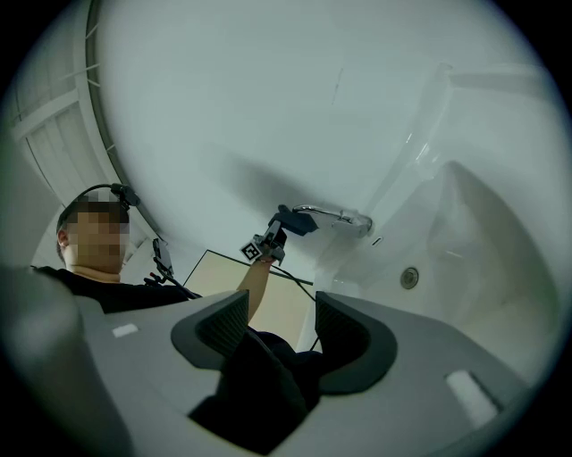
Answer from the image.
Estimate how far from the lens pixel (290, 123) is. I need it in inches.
Around 12.8 inches.
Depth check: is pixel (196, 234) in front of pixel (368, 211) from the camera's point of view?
No.
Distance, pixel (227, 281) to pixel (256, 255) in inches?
Around 33.0 inches.
